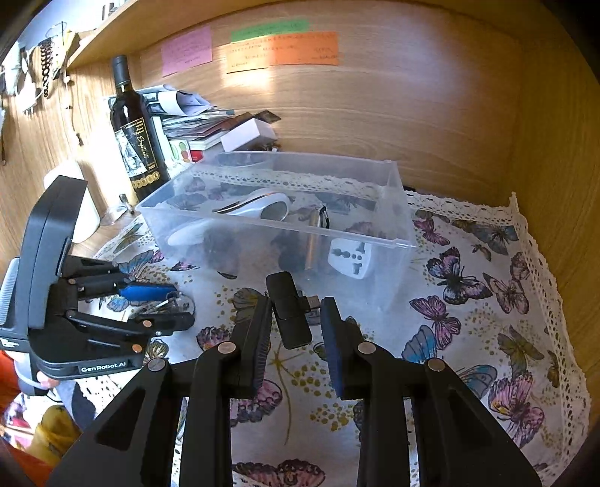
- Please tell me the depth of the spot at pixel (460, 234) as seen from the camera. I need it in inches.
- roughly 9.8 inches
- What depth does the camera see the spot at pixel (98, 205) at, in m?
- roughly 0.356 meters
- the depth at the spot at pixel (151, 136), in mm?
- roughly 294 millimeters
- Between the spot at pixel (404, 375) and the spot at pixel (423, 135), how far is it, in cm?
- roughly 37.5 centimeters
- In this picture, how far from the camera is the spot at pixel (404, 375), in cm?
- roughly 6.0 centimeters
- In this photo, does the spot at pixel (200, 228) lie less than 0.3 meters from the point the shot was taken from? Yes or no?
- yes
